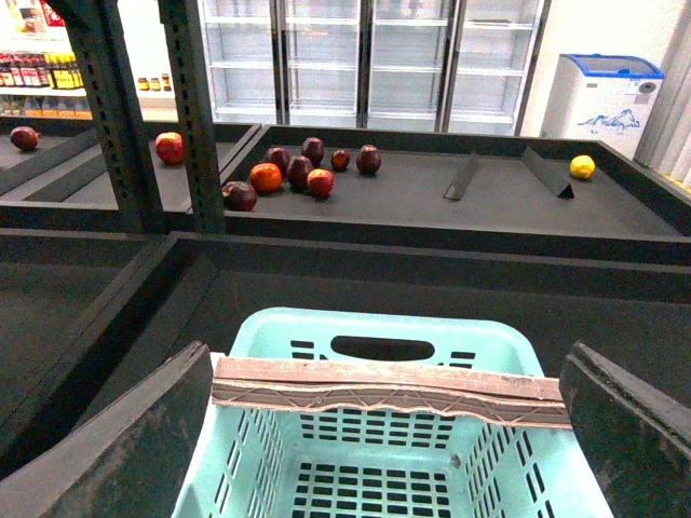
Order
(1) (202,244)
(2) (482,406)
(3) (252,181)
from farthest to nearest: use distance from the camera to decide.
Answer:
(3) (252,181) > (1) (202,244) > (2) (482,406)

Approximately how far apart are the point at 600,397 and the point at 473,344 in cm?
36.3

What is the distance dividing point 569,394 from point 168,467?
8.7 cm

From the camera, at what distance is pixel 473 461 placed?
0.469 m

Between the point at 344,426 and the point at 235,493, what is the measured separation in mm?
172

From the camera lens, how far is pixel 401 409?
220 mm

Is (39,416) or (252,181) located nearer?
(39,416)

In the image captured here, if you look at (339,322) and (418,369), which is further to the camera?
(339,322)

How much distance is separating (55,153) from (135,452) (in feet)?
5.561

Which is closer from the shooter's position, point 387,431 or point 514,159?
point 387,431

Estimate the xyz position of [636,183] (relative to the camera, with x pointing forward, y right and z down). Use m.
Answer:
(1.220, 0.834, -0.229)

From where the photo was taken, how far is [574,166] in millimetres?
1324

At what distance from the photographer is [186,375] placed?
8.7cm

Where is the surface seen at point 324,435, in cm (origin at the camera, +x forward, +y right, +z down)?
(51.2, -2.4, 20.4)

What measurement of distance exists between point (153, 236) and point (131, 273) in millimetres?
124

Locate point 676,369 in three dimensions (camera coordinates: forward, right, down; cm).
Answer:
(65.0, 50.5, 16.1)

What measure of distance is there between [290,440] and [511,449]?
0.252 m

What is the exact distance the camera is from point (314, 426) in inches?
19.88

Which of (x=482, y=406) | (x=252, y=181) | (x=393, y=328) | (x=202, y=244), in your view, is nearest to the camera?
(x=482, y=406)

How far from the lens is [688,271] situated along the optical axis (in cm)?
77.8

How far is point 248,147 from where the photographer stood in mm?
1347

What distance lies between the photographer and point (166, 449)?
0.080 m

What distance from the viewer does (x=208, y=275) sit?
31.92 inches
